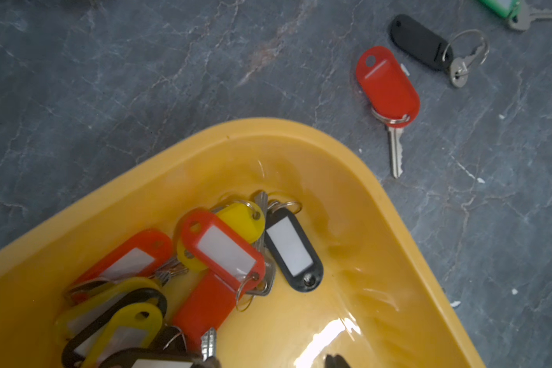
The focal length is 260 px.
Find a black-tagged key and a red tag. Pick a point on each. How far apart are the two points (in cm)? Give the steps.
Black-tagged key: pixel (414, 39), depth ≈ 17.5 cm
Red tag: pixel (390, 92), depth ≈ 15.8 cm
Offset across the image ≈ 4.7 cm
Depth offset = 17.5 - 15.8 = 1.7 cm
Total distance = sqrt(offset across the image^2 + depth offset^2) = sqrt(4.7^2 + 1.7^2) = 5.0 cm
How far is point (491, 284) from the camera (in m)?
0.18
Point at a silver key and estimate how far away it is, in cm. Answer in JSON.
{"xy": [528, 14], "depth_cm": 19.6}
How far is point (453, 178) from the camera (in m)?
0.18
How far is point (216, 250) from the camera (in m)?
0.13
